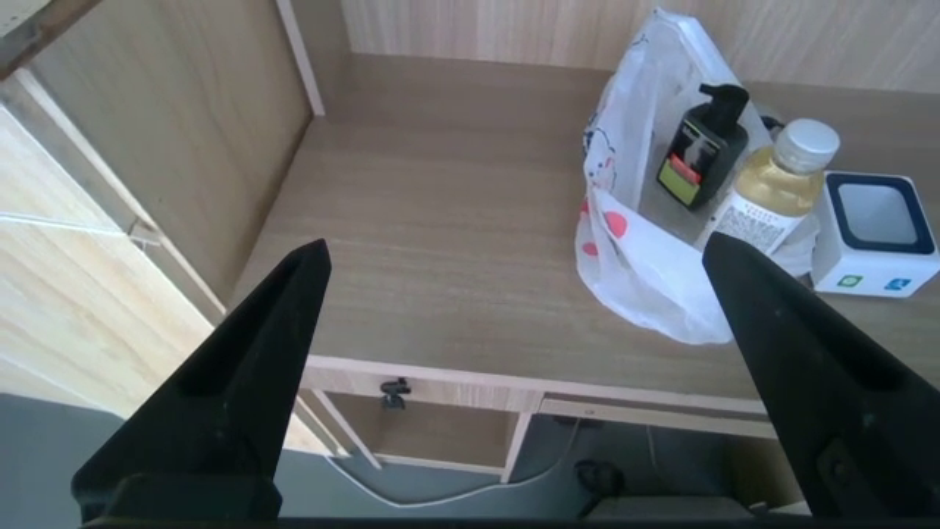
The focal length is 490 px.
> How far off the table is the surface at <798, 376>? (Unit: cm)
about 32 centimetres
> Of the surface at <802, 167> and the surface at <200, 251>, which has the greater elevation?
the surface at <802, 167>
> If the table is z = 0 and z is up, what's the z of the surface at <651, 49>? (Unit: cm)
about 12 centimetres
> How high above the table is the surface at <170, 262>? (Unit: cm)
about 5 centimetres
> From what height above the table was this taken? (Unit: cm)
about 41 centimetres
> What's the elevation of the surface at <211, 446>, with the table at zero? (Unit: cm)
about 33 centimetres
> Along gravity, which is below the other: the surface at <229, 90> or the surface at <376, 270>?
the surface at <376, 270>
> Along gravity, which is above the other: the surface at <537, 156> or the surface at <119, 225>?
the surface at <119, 225>
